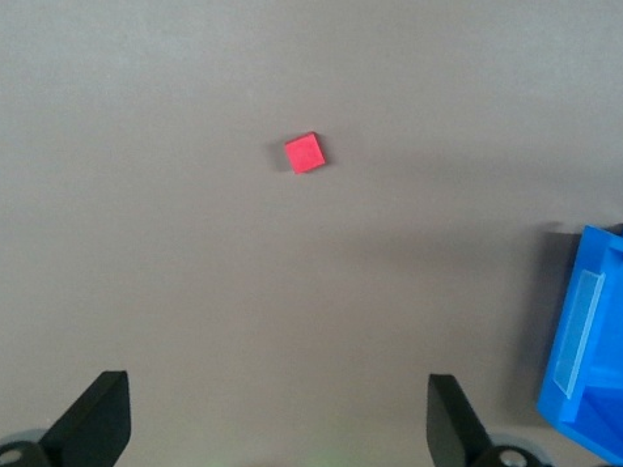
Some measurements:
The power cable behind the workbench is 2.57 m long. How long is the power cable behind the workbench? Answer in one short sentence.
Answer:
The power cable is 2.57 m long.
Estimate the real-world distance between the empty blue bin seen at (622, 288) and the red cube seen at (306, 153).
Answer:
0.403 metres
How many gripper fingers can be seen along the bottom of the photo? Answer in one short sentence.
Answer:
There are two gripper fingers.
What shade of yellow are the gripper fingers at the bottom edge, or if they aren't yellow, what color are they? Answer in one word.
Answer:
Black
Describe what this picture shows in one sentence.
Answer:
A small red cube sits on a plain grayish surface, with part of a blue bin at the right edge and two black gripper fingers at the bottom.
